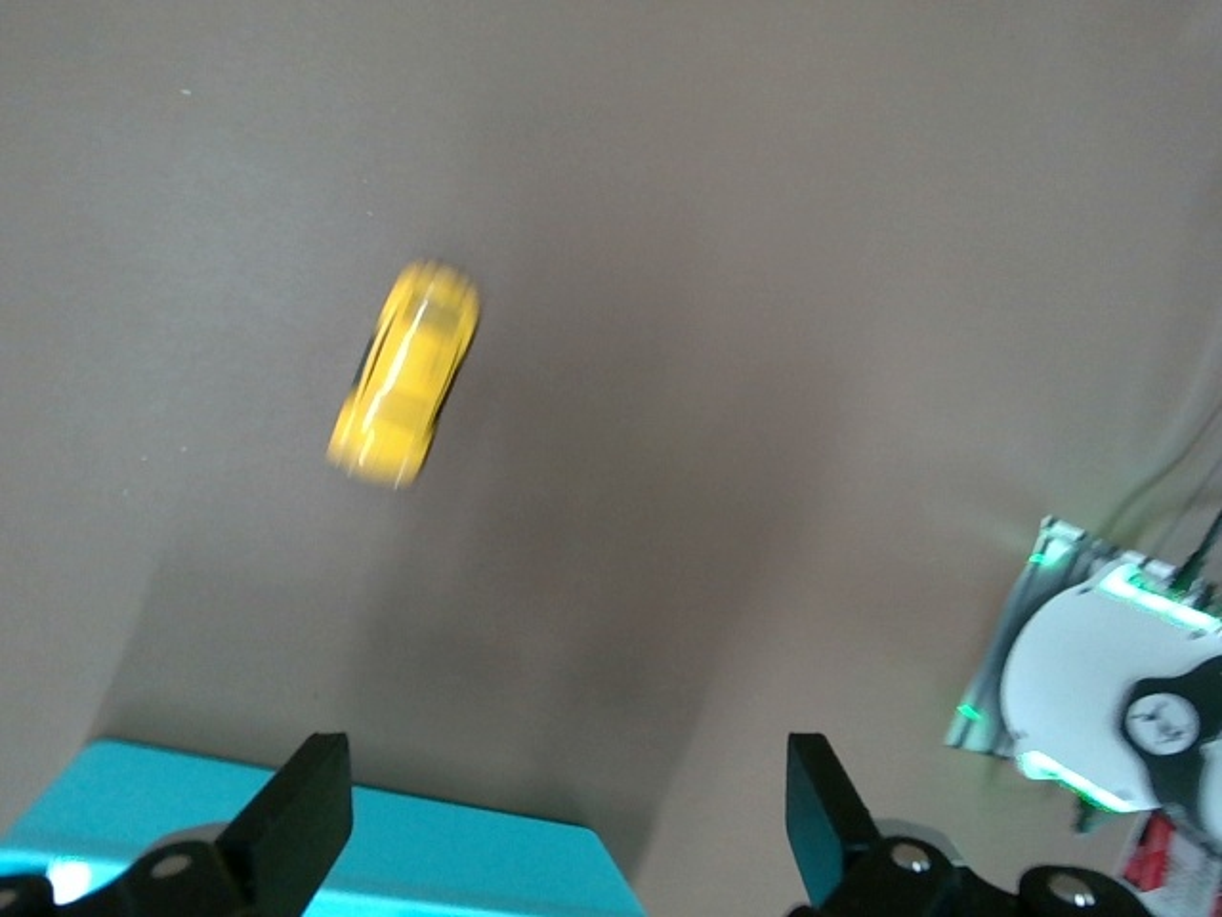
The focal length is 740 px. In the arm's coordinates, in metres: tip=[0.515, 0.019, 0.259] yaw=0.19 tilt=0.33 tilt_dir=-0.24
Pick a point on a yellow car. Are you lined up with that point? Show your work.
Yellow car: pixel (430, 314)
Spot straight below the gripper: (456, 479)
Offset right in the image ≈ -0.009 m
Offset up in the image ≈ 0.091 m
Image right, in the arm's axes = (cos(yaw), sin(yaw)) = (cos(0.19), sin(0.19)) = (0.982, 0.189)
Image up, in the arm's axes = (-sin(yaw), cos(yaw)) = (-0.189, 0.982)
Move = offset right × image right + offset up × image up = -0.009 × (0.982, 0.189) + 0.091 × (-0.189, 0.982) = (-0.026, 0.088) m
New position = tip + move = (0.515, 0.019) + (-0.026, 0.088) = (0.489, 0.107) m
Distance to move = √((-0.026)² + 0.088²) = 0.092 m
Lined up (within 0.02 m)? 0.092 ≥ 0.02, so no
